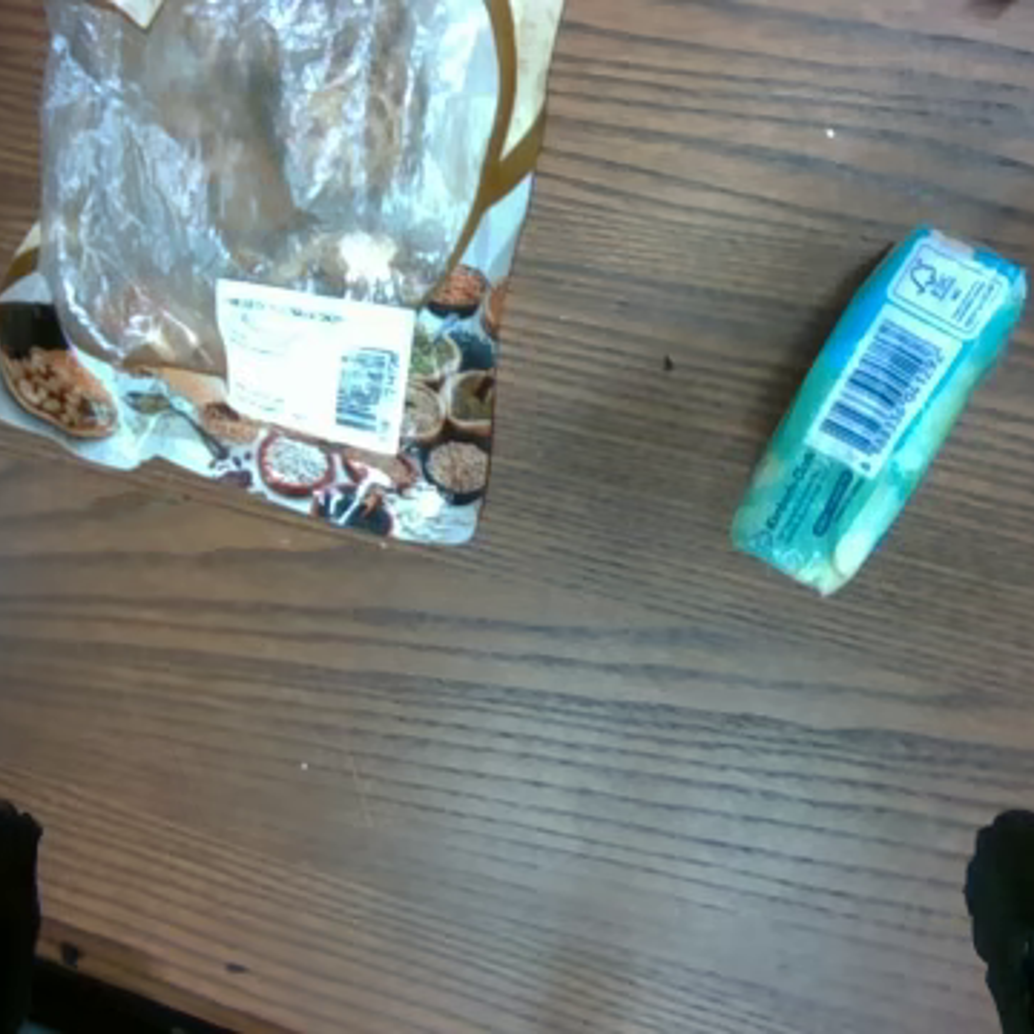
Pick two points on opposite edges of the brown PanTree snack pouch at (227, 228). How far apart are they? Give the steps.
Actual span ≈ 11.4 cm
Endpoints: (45, 199), (507, 274)
Span in the image = √((507 − 45)² + (274 − 199)²) = 468 px
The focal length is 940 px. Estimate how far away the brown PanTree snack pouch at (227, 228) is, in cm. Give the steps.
Depth = focal length × actual span / span in the image = 940 × 11.4 / 468 = 22.9 cm
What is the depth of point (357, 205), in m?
0.233
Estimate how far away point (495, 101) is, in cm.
22.9
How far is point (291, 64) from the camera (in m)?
0.223
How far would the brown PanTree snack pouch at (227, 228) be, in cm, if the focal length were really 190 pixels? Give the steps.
Depth = focal length × actual span / span in the image = 190 × 11.4 / 468 = 4.6 cm
